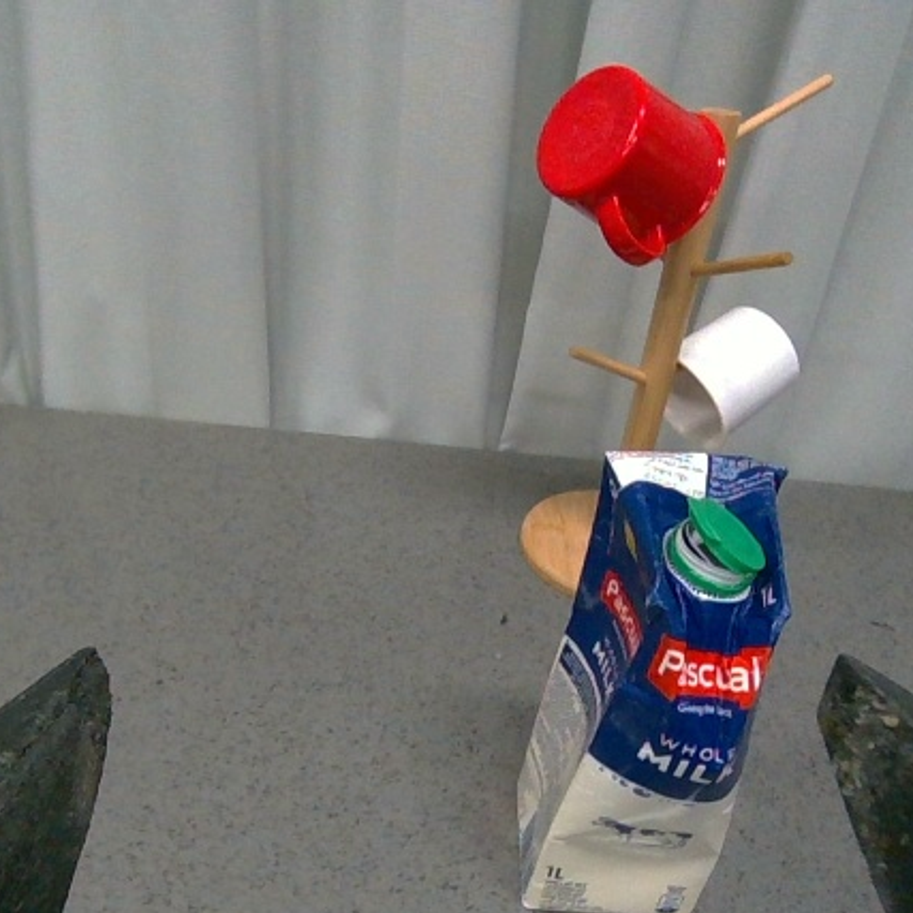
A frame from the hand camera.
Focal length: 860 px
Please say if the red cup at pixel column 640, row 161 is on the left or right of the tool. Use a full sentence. To line up with the red cup at pixel column 640, row 161, the gripper must shift right.
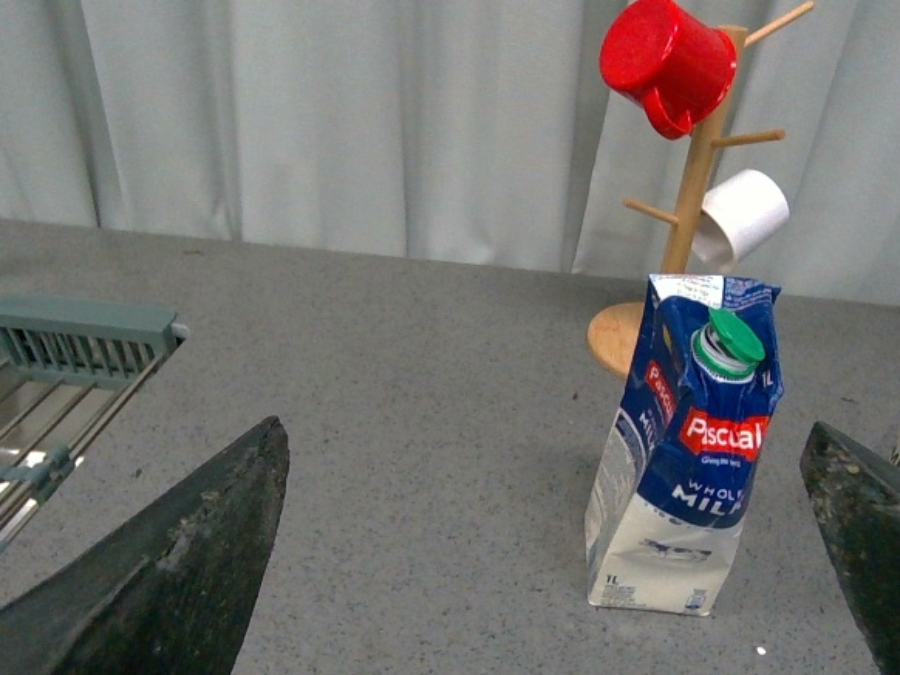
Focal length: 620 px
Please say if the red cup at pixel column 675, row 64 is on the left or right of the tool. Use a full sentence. To line up with the red cup at pixel column 675, row 64, the gripper must shift right.
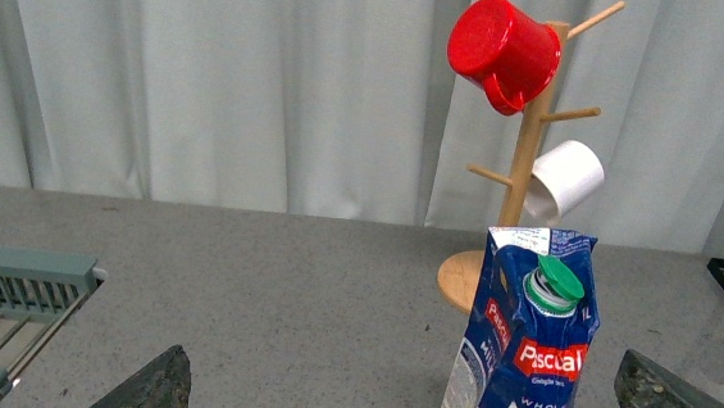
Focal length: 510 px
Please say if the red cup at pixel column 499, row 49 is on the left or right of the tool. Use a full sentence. To line up with the red cup at pixel column 499, row 49, the gripper must shift right.
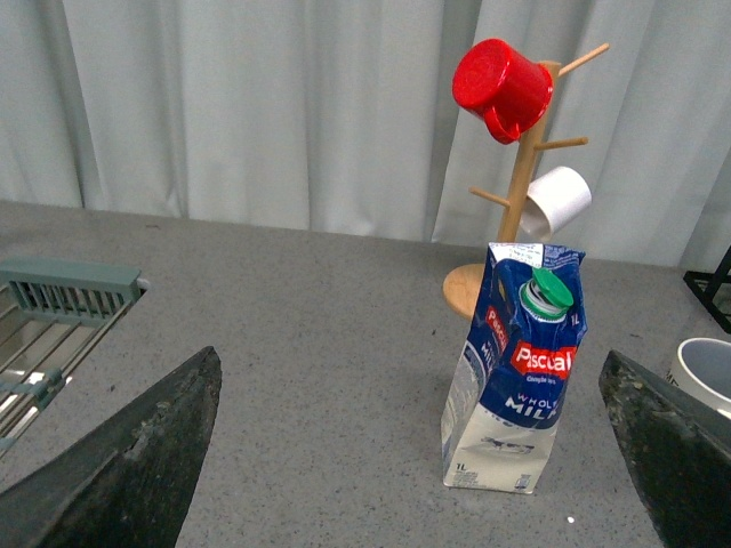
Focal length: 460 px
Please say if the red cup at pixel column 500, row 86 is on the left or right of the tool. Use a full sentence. To line up with the red cup at pixel column 500, row 86, the gripper must shift right.
